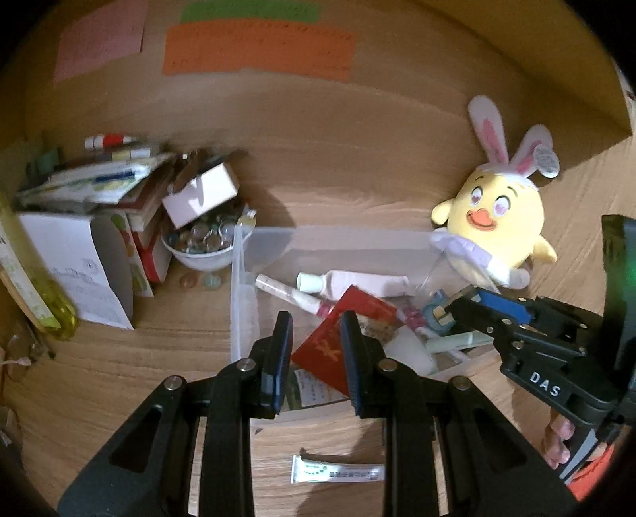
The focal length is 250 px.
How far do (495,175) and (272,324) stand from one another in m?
0.34

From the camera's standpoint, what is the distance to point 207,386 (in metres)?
0.07

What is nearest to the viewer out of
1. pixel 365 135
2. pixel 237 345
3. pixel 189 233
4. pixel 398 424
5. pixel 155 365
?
pixel 398 424

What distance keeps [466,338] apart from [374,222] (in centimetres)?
22.7

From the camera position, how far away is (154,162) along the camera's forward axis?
0.16 meters

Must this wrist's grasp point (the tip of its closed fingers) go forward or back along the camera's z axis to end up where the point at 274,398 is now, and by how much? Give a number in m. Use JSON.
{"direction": "back", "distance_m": 0.064}

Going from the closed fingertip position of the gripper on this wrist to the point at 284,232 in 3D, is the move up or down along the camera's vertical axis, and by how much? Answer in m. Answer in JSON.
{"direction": "up", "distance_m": 0.058}

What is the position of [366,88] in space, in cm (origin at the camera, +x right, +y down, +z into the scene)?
(5.7, -19.7, 23.2)

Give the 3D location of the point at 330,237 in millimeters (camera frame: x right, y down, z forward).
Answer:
(13, -20, 242)

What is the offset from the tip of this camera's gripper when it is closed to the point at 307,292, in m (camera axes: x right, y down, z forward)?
(-0.010, 0.001, 0.118)

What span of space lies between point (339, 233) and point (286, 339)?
16.0cm

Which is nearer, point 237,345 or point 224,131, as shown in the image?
point 237,345

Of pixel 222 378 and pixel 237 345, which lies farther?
pixel 237 345

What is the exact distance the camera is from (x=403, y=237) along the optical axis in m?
0.27

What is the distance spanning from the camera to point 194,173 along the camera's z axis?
0.20m

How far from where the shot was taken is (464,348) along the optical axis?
218mm

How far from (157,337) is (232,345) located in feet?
0.42

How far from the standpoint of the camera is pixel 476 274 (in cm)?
24.7

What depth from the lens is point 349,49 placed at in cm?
19.5

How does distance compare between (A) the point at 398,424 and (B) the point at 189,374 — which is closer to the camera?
(A) the point at 398,424

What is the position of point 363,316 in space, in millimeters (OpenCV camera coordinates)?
(38, 50, 199)

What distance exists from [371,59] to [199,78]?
192mm

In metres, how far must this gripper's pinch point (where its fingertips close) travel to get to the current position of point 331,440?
0.12

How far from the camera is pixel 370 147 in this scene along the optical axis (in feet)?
0.94

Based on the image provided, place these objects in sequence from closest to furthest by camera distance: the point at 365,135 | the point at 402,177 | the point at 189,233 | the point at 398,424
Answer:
1. the point at 398,424
2. the point at 189,233
3. the point at 365,135
4. the point at 402,177

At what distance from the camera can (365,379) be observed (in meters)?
0.07

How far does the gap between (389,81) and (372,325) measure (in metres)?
0.27
